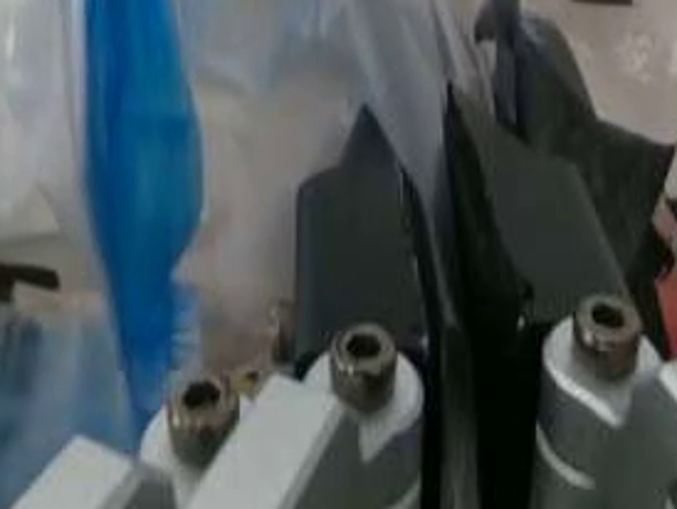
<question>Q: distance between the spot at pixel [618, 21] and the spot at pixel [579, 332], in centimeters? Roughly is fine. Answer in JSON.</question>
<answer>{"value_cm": 37}</answer>
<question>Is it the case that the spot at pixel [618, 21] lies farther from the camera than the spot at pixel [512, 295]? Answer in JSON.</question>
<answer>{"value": true}</answer>
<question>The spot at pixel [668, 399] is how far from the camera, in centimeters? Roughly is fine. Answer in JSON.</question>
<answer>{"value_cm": 8}</answer>
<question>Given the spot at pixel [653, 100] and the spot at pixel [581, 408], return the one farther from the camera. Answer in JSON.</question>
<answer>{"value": "spot at pixel [653, 100]"}</answer>
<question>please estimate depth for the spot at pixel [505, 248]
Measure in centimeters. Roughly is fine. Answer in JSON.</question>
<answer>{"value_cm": 10}</answer>
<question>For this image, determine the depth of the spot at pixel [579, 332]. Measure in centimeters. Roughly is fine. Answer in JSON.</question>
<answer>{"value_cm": 9}</answer>
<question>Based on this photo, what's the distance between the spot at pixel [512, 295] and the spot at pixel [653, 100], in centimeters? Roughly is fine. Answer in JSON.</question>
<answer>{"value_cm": 45}</answer>
